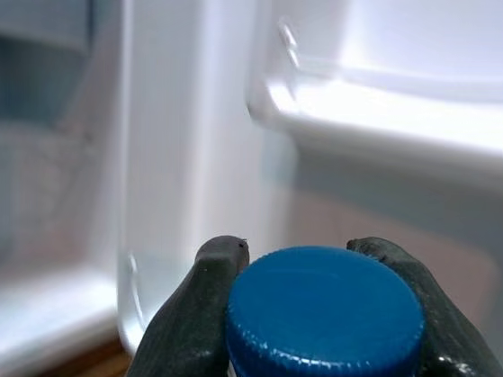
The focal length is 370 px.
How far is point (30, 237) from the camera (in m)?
0.50
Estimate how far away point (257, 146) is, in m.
0.31
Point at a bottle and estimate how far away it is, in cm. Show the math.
Pixel: (324, 324)
Edge pixels: (226, 339), (420, 339)
Size in the image = 420 - 226 = 194 px
True size: about 3.1 cm
Distance from the camera = focal length * true size / size in the image = 370 * 3.1 / 194 = 5.9 cm
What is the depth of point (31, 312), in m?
0.40
